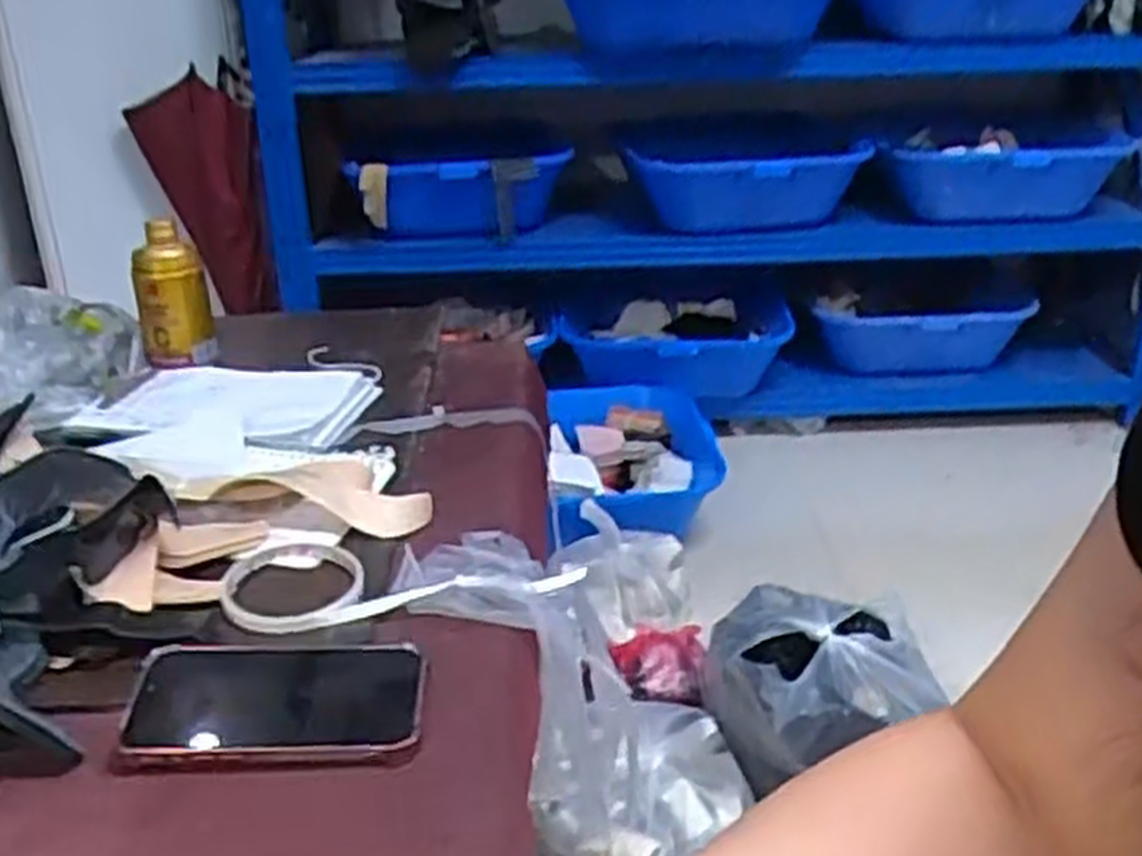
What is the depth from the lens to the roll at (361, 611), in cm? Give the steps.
Edge pixels: (222, 611), (582, 567)
Physical size parallel to the image plane ≈ 23.0 cm
Size in the image = √((582 − 222)² + (611 − 567)²) = 363 px
Focal length ≈ 1070 px
Depth = focal length × physical size / size in the image = 1070 × 23.0 / 363 = 67.8 cm
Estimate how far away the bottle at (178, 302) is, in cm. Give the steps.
Edge pixels: (158, 217), (185, 366)
Physical size parallel to the image plane ≈ 14.0 cm
Size in the image = √((185 − 158)² + (366 − 217)²) = 151 px
Depth = focal length × physical size / size in the image = 1070 × 14.0 / 151 = 99.2 cm
